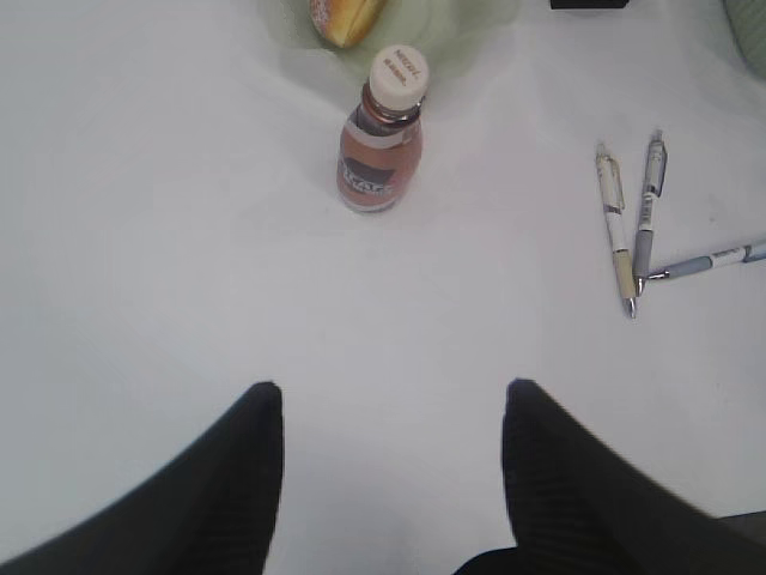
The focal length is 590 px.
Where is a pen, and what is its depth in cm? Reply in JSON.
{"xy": [607, 167], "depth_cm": 50.2}
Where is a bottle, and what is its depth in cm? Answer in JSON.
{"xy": [381, 138], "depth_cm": 36.1}
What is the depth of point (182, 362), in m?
0.431
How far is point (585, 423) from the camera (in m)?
0.455
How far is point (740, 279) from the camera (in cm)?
49.5
